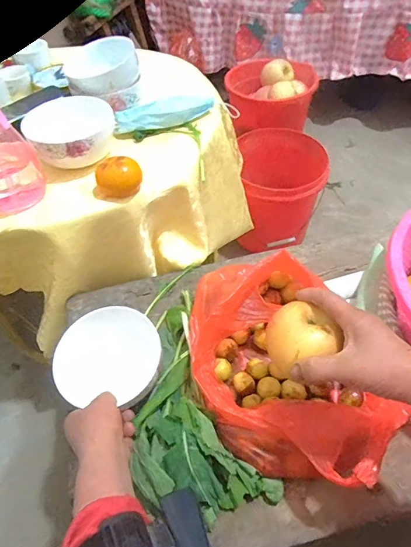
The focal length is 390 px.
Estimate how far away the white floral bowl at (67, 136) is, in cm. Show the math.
Edge pixels: (20, 127), (114, 127)
Physical size ≈ 13.9 cm
Size in pixels = 114 − 20 = 94 px
Depth = focal length × physical size ÷ size in pixels = 390 × 13.9 ÷ 94 = 57.7 cm
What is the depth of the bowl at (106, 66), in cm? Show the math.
Edge pixels: (63, 66), (139, 66)
Physical size ≈ 12.0 cm
Size in pixels = 139 − 63 = 76 px
Depth = focal length × physical size ÷ size in pixels = 390 × 12.0 ÷ 76 = 61.6 cm
